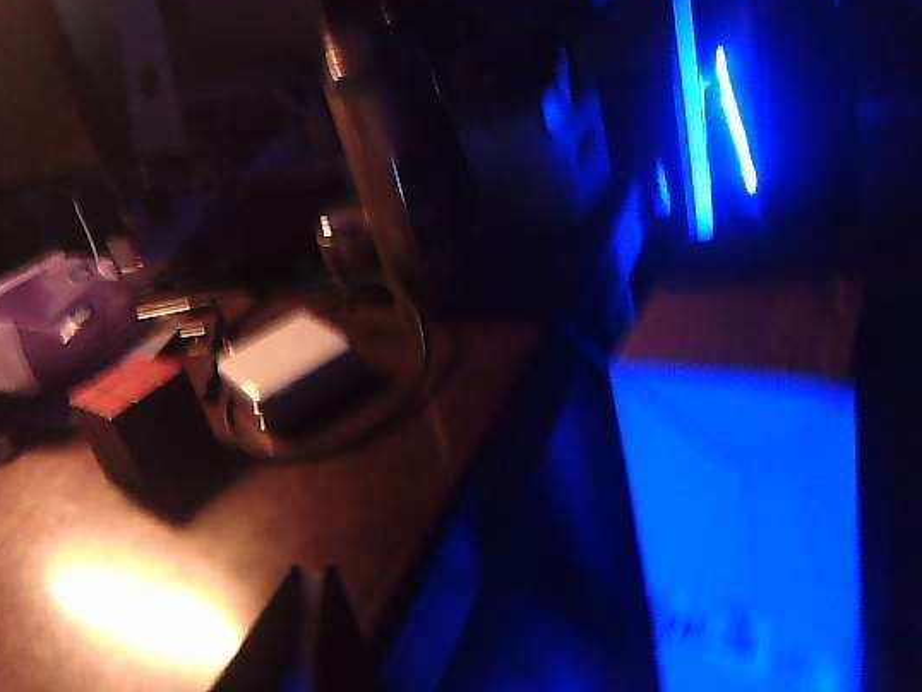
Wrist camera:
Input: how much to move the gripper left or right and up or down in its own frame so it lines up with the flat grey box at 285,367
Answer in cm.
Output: Left: 6.6 cm and down: 25.1 cm
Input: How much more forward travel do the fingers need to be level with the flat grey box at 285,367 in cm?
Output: 36.2 cm
